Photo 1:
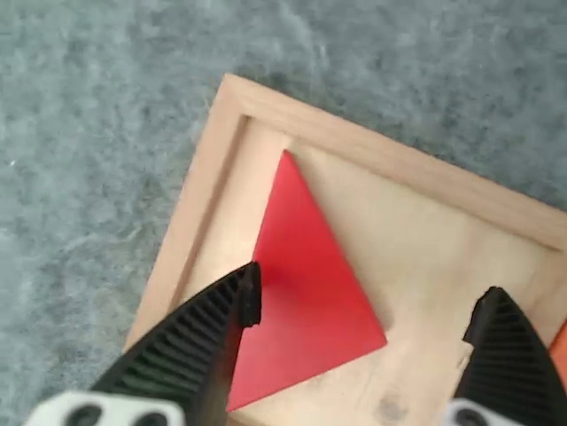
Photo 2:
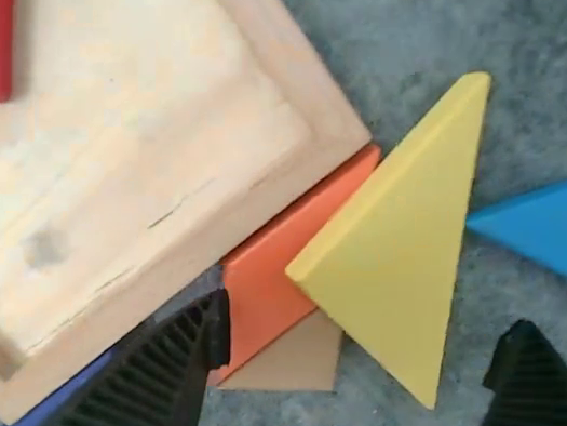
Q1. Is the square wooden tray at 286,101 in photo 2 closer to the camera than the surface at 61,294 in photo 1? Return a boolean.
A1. true

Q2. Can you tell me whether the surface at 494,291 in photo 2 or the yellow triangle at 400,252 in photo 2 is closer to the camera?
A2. the yellow triangle at 400,252 in photo 2

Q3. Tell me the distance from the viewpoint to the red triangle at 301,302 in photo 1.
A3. 12.6 centimeters

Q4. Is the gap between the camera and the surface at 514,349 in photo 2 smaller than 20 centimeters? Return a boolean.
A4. true

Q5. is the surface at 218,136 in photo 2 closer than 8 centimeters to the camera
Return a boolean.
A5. false

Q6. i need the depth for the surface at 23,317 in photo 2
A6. 13.0 centimeters

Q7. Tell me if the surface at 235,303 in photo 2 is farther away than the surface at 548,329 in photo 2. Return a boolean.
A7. false

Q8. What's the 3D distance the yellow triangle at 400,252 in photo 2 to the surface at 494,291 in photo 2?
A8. 4.2 centimeters

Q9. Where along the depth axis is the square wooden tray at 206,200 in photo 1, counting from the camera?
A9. 13.0 centimeters

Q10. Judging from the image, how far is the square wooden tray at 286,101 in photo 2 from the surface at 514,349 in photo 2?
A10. 7.6 centimeters

